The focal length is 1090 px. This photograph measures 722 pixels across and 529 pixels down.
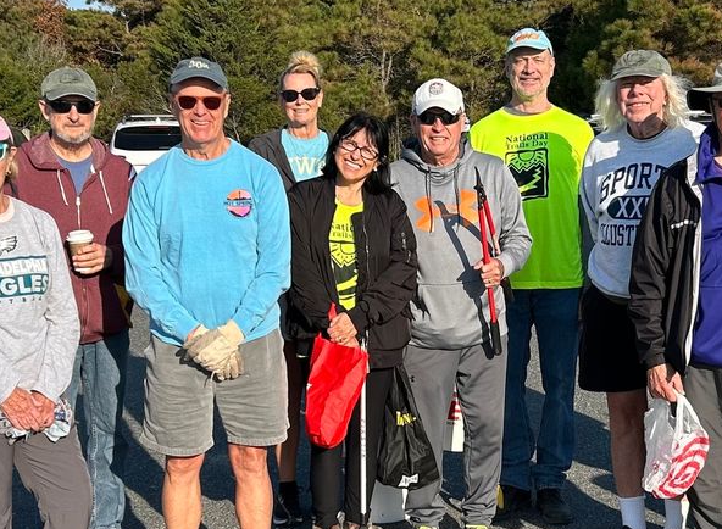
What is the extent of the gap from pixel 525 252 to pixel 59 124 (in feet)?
6.63

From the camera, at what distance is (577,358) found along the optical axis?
518cm

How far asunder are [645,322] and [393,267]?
103 centimetres

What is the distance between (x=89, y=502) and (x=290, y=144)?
2.10 metres

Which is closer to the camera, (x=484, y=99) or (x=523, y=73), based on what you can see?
(x=523, y=73)

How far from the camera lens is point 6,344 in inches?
148

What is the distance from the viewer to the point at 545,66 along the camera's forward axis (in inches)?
204

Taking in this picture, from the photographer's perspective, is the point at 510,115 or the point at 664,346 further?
the point at 510,115

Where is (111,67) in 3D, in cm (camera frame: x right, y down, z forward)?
(-1153, -914, 5047)

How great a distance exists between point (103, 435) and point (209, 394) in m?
0.86

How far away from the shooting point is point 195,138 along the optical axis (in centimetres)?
413

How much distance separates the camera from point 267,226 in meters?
4.11

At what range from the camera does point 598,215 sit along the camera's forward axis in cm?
460

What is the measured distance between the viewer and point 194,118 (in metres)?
4.11

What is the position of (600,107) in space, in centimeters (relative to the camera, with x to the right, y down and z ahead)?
(109, -71, 487)

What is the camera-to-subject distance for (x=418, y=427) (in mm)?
4540

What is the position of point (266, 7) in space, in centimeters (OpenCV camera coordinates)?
(-370, -1005, 4219)

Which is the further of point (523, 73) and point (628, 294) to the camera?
point (523, 73)

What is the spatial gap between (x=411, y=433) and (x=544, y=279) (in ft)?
3.38

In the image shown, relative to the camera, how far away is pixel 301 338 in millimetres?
4553

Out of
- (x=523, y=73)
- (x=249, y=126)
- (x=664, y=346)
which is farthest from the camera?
(x=249, y=126)

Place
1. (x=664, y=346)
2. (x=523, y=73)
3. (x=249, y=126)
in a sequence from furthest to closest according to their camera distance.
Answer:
(x=249, y=126) > (x=523, y=73) > (x=664, y=346)

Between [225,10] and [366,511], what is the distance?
36.8 m
